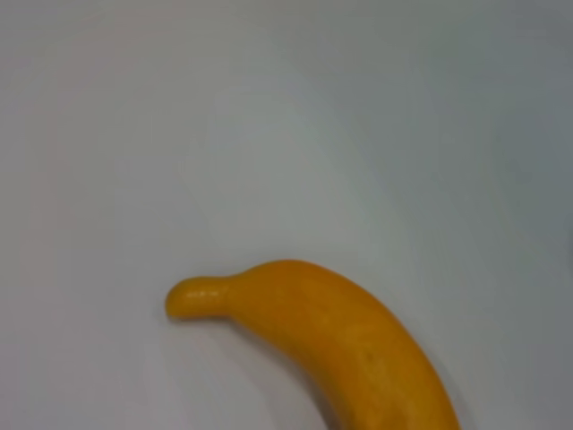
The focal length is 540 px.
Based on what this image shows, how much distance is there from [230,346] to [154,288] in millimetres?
39

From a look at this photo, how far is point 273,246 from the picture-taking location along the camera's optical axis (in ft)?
0.762

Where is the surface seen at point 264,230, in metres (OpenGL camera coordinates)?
(-0.007, -0.006, -0.237)

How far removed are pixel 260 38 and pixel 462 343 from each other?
19.9 cm

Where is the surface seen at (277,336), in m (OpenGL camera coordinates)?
(-0.001, -0.042, -0.191)

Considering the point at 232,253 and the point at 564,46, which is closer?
the point at 232,253

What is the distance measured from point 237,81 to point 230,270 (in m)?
0.115

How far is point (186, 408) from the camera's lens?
19.4 cm

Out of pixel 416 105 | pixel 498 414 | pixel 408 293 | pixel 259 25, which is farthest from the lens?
pixel 259 25

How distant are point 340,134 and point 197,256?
0.319ft

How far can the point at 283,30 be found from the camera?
31.7 centimetres

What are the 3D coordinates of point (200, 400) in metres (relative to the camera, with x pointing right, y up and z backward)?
(-0.028, -0.065, -0.196)

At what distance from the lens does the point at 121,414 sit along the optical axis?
0.192 m

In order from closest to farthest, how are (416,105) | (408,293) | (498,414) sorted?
(498,414) < (408,293) < (416,105)

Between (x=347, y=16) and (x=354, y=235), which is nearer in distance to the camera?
(x=354, y=235)

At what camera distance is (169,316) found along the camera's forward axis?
212mm

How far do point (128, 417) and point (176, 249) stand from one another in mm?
69

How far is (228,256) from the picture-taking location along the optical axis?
0.749 ft

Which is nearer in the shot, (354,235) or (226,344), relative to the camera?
(226,344)

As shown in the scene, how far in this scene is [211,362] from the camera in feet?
0.668

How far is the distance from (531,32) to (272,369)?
25.7cm

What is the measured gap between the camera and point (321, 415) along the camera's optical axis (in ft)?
0.639

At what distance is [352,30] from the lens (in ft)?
1.048
